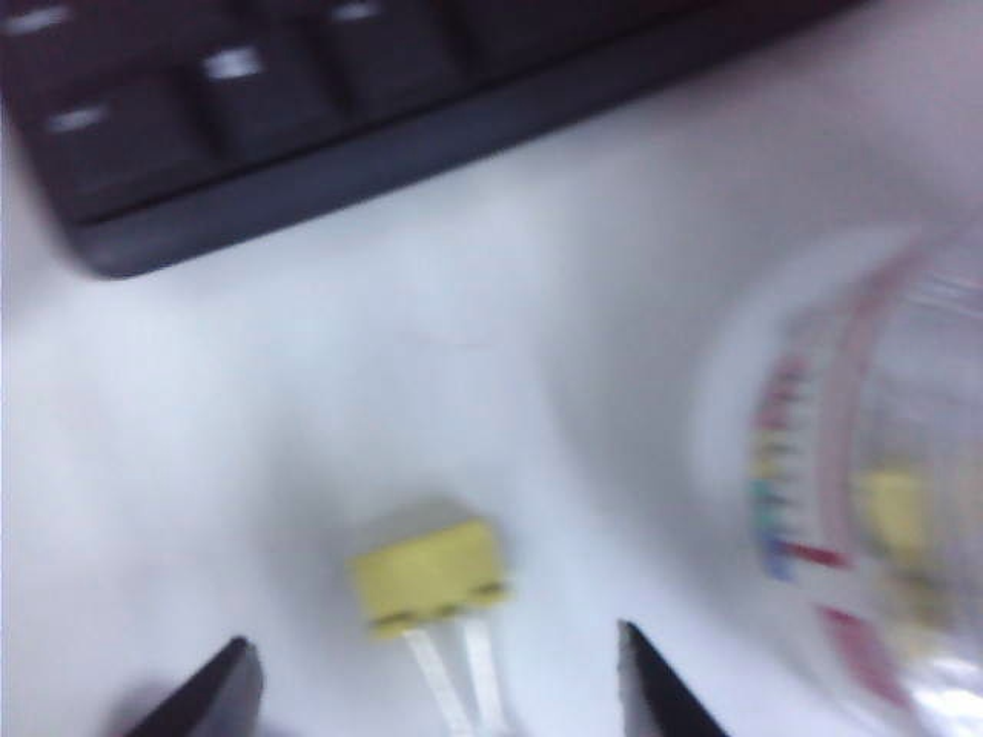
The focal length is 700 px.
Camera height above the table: 13.7 cm
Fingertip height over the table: 3.8 cm
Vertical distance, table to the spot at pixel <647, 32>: 1.6 cm
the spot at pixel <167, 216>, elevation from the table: 1.6 cm
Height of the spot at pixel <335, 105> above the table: 1.9 cm
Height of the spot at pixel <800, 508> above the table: 3.1 cm
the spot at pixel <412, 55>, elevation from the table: 2.0 cm
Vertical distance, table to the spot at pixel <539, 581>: 0.0 cm
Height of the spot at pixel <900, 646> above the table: 4.6 cm
